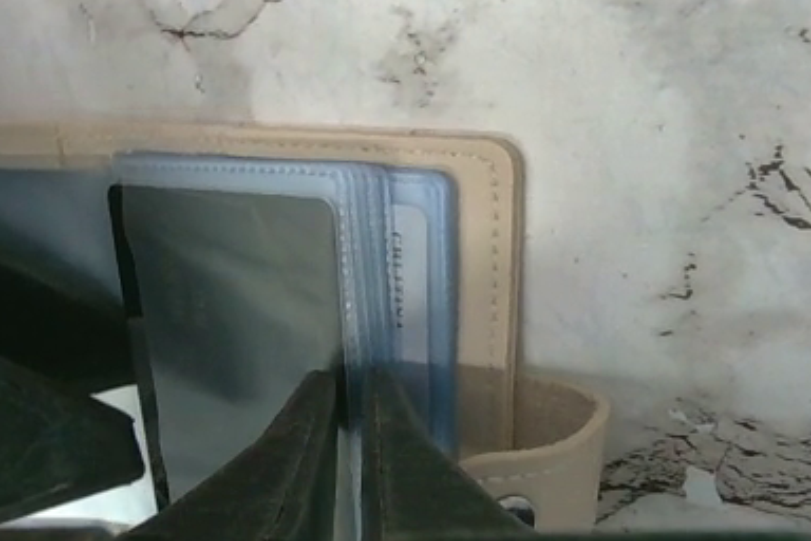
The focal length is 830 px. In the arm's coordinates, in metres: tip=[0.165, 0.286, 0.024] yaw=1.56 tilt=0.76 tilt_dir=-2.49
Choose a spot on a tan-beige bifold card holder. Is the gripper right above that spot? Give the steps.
Tan-beige bifold card holder: pixel (531, 427)
Going straight down, the gripper lands at: (390, 368)
Error right in the picture ~ 0.029 m
Error up in the picture ~ -0.005 m
Picture right, in the arm's axes = (cos(yaw), sin(yaw)) = (cos(1.56), sin(1.56)) = (0.011, 1.000)
Picture up, in the arm's axes = (-sin(yaw), cos(yaw)) = (-1.000, 0.011)
Move = error right * picture right + error up * picture up = 0.029 * (0.011, 1.000) + (-0.005) * (-1.000, 0.011) = (0.005, 0.029) m
Target = tip + move = (0.165, 0.286) + (0.005, 0.029) = (0.170, 0.315) m
Distance to move = sqrt(0.005**2 + 0.029**2) = 0.029 m
Lined up (within 0.02 m)? 0.029 >= 0.02, so no
